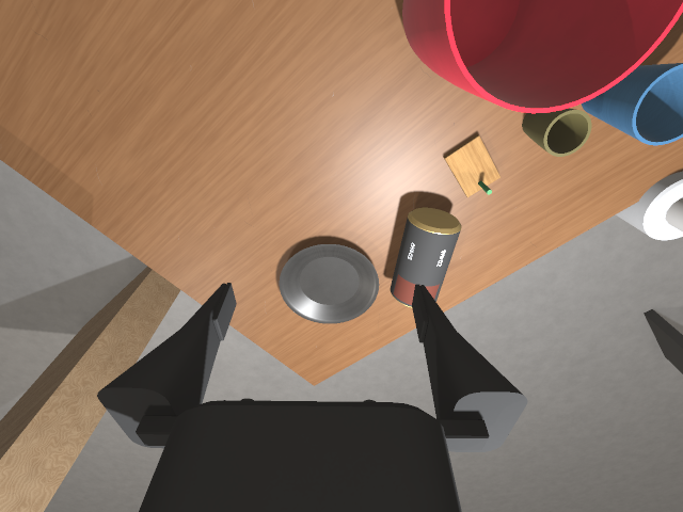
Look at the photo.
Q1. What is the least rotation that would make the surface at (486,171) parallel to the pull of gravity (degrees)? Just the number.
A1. 90

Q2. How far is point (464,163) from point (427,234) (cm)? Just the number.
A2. 9.8

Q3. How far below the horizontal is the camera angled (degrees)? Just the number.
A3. 58

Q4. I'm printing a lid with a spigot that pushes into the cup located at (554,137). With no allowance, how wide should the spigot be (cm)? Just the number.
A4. 3.9

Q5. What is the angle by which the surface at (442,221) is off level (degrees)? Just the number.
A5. 90

